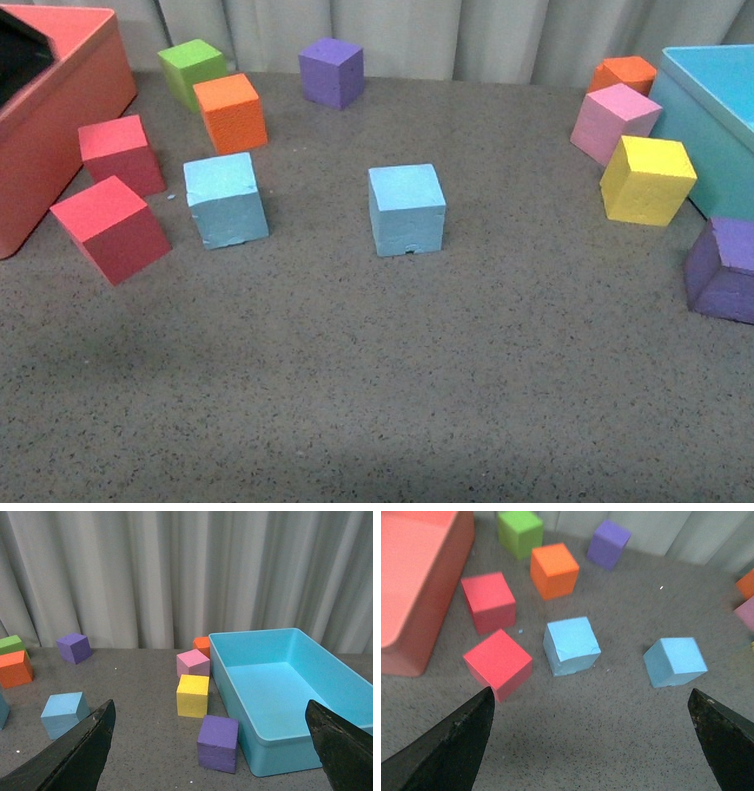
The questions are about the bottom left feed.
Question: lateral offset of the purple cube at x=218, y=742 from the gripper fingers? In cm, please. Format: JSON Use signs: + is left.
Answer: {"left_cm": -3.8}

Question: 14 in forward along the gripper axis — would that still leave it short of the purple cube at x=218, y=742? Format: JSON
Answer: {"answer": false}

